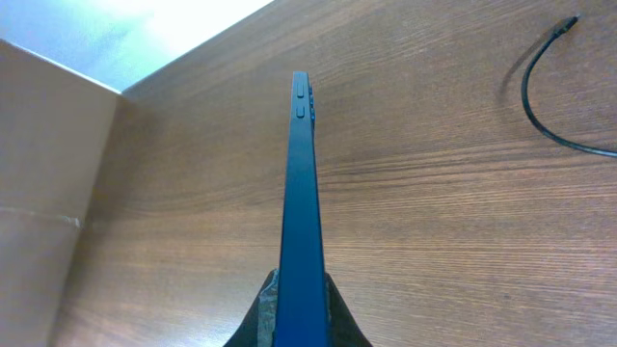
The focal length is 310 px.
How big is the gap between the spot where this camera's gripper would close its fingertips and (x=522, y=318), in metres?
0.254

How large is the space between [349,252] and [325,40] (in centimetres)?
33.2

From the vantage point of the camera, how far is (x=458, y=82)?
348mm

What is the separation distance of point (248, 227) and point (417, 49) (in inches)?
13.35

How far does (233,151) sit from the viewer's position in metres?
0.551

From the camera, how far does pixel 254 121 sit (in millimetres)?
542

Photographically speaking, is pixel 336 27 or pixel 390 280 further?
pixel 336 27

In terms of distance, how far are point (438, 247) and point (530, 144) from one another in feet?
0.423

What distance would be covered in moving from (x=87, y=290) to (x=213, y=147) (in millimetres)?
479

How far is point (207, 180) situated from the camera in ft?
1.868

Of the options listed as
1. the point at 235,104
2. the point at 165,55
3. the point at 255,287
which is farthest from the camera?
the point at 165,55

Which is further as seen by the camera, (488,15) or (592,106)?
(488,15)

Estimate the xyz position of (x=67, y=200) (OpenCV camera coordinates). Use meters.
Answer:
(-0.641, 0.076, 0.832)

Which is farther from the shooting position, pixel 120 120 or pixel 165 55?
pixel 120 120

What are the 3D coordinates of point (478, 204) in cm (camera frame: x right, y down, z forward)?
(16.6, 3.1, 29.9)

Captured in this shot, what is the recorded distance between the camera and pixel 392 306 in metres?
0.316

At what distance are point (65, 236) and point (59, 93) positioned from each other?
0.395m

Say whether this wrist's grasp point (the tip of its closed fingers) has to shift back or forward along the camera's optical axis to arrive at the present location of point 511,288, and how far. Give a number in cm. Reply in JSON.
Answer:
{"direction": "forward", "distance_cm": 17.0}

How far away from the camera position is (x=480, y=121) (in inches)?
12.62

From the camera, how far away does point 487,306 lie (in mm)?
270

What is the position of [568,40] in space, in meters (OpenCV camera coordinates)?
(0.251, -0.127, 0.297)

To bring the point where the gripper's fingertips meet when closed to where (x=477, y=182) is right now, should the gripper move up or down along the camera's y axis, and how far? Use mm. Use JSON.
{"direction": "up", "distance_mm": 25}

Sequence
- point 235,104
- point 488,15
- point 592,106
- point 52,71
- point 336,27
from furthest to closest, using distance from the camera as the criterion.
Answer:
point 52,71 → point 235,104 → point 336,27 → point 488,15 → point 592,106

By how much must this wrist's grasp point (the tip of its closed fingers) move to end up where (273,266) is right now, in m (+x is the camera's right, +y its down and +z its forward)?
(-0.043, 0.091, 0.326)

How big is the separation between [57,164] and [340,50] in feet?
2.681

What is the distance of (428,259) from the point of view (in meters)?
0.310

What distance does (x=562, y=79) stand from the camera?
289 millimetres
